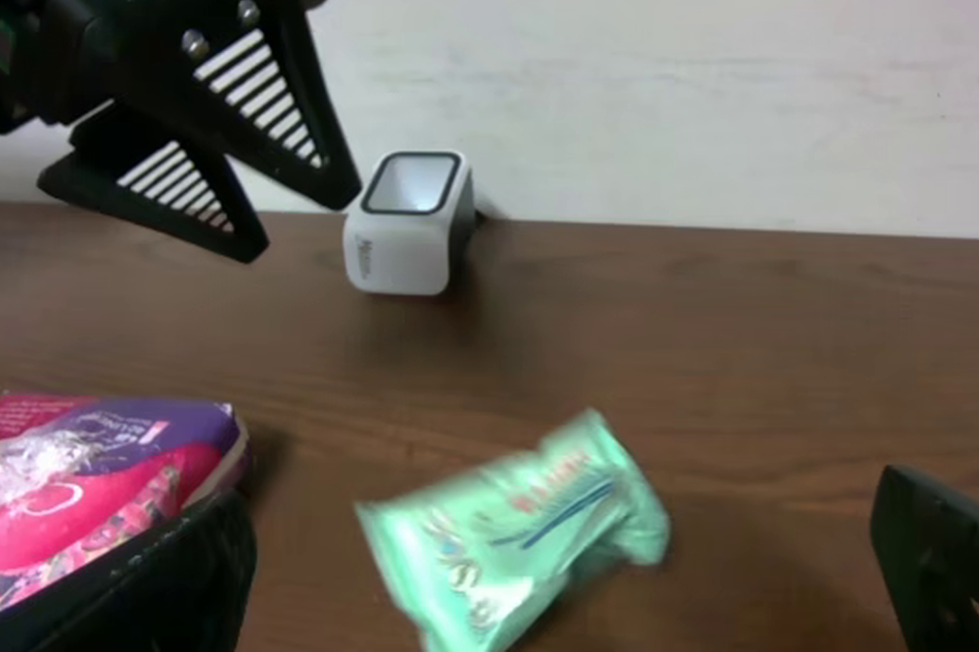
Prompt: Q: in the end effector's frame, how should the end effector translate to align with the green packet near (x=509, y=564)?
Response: 1.7 centimeters left and 12.7 centimeters down

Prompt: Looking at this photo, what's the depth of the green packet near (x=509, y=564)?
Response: approx. 24.9 centimeters

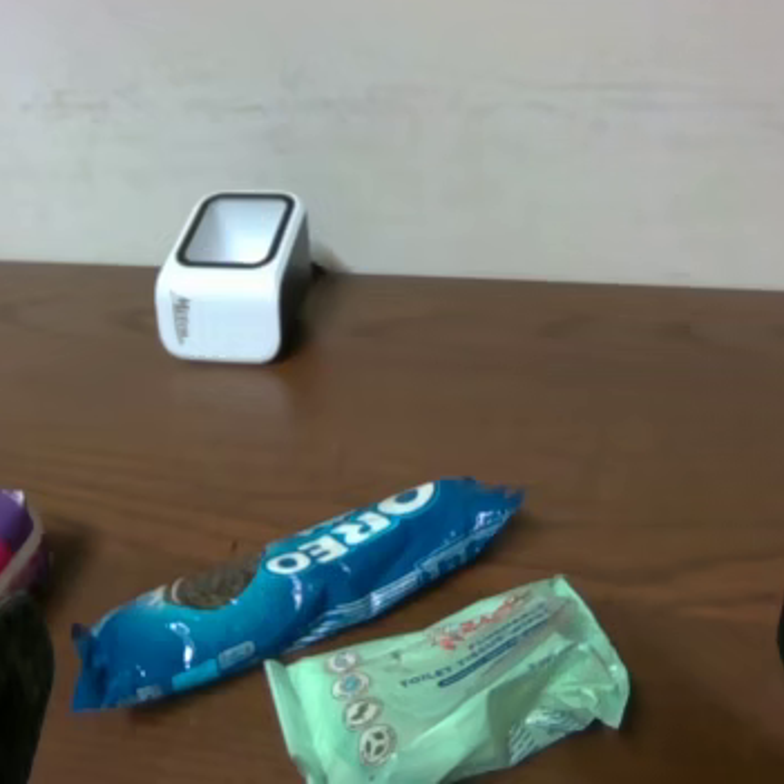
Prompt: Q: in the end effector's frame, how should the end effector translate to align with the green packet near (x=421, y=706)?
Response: 0.7 centimeters right and 12.4 centimeters down

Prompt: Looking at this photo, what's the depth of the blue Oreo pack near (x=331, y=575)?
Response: approx. 29.1 centimeters

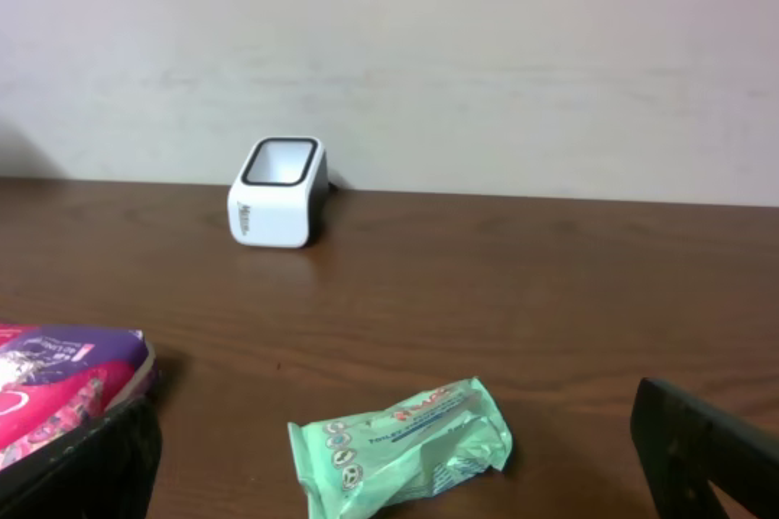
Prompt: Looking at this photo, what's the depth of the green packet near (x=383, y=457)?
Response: approx. 24.3 centimeters

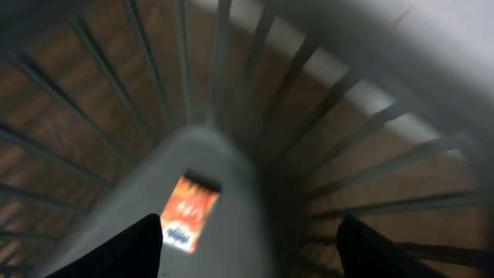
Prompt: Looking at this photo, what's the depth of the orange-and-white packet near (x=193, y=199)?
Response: approx. 34.0 centimeters

